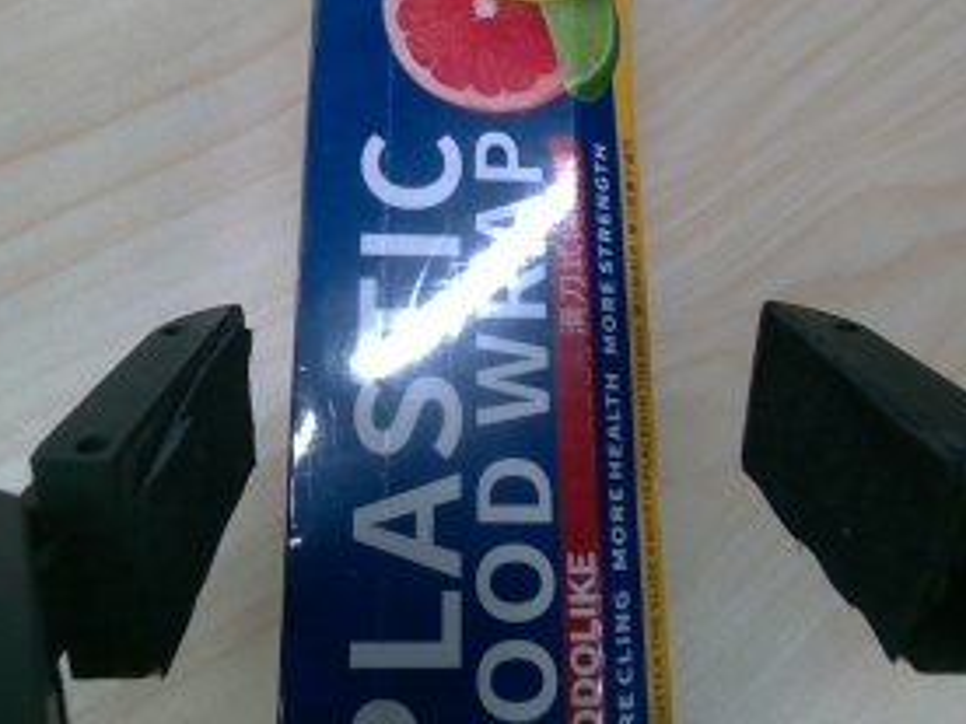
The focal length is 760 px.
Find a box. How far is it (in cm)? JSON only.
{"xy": [474, 596], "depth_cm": 9.4}
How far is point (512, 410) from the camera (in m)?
0.099
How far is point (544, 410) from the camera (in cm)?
10.0
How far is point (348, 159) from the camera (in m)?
0.106
